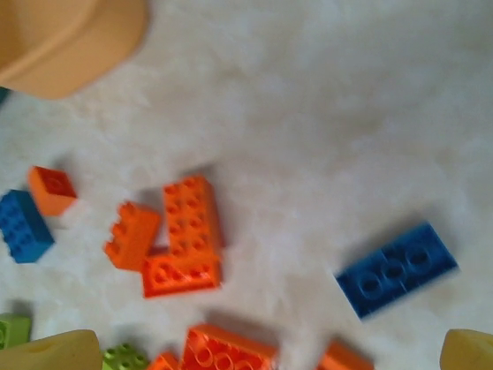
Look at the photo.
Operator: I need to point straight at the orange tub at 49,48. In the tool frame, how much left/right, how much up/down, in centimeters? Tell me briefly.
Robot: You'd move 16.0 centimeters left and 7.4 centimeters up.
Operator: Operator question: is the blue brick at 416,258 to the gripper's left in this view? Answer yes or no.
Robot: No.
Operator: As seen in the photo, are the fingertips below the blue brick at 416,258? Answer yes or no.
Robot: Yes.
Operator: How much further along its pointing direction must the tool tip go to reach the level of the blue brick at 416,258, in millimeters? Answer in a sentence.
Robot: The fingertips would come level with the blue brick at 416,258 after a forward move of 103 millimeters.
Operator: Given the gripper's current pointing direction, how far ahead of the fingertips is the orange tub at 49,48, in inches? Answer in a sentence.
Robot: Moving straight along its axis, the tool tip reaches the level of the orange tub at 49,48 after 8.4 inches.
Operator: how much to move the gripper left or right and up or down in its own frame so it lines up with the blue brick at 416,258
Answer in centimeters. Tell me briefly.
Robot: Move the gripper 8.7 centimeters right and 3.9 centimeters down.
